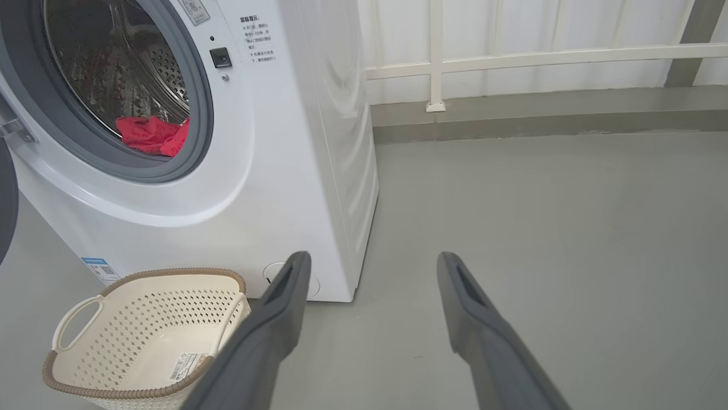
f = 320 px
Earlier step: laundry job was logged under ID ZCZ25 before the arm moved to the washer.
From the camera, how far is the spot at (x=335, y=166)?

~48.0 centimeters

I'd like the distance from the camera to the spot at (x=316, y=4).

~40.2 centimeters

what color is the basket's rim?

Brown or tan

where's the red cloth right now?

The red cloth is inside the drum of the washing machine.

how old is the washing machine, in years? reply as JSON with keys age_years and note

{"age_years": null, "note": "can't tell the machine's age from a photo"}

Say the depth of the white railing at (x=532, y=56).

~100.1 centimeters

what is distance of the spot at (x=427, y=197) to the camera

~83.1 centimeters

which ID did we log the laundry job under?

The laundry job was logged under ID ZCZ25.

